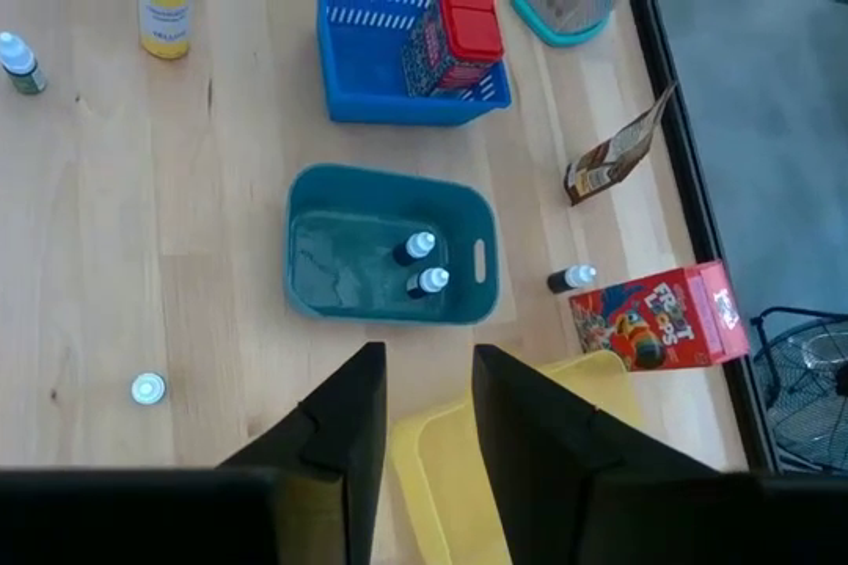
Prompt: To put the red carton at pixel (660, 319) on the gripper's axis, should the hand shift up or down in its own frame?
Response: down

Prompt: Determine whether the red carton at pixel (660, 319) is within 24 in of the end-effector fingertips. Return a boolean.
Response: true

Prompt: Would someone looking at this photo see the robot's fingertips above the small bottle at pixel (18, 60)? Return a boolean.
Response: false

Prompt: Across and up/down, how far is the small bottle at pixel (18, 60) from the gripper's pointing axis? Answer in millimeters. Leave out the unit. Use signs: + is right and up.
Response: [-237, 73]

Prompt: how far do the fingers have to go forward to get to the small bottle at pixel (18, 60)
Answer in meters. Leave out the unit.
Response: 0.240

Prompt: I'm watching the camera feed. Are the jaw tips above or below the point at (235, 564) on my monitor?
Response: above

